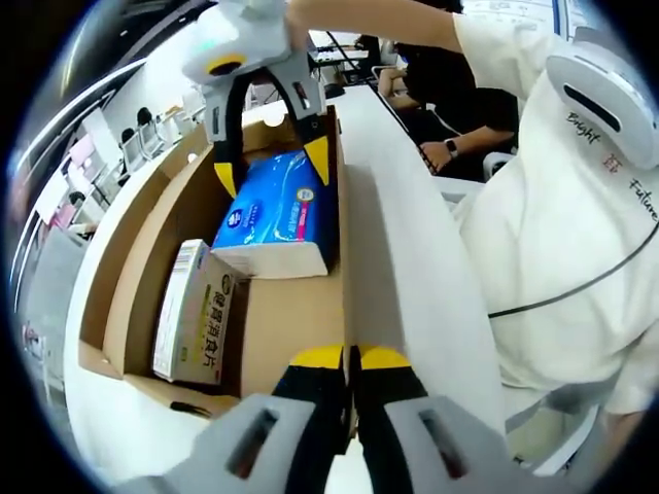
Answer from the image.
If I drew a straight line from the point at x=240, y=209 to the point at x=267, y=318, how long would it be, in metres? 0.099 metres
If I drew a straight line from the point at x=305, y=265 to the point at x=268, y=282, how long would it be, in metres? 0.048 metres
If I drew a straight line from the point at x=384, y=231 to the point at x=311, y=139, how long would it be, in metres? 0.115 metres
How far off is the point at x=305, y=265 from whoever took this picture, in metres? 0.175 metres
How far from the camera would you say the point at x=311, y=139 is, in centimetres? 16.5 centimetres
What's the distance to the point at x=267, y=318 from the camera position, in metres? 0.174 metres
